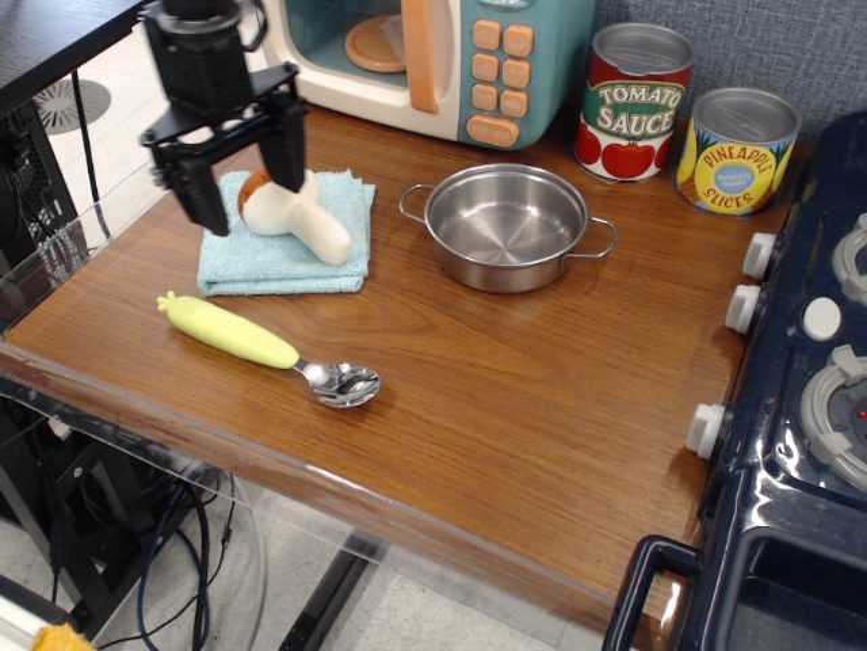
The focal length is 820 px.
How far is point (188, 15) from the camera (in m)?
0.393
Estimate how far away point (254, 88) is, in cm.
43.4
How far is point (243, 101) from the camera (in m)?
0.429
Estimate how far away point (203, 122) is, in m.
0.417
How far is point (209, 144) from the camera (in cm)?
43.5
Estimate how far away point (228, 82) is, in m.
0.417
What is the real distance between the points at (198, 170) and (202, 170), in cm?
0.3
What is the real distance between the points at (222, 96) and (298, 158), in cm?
6.4
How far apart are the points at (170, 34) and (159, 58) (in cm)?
3.4
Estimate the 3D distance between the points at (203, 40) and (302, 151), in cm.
9.4
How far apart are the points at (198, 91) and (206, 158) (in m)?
0.034
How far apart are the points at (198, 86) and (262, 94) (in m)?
0.036
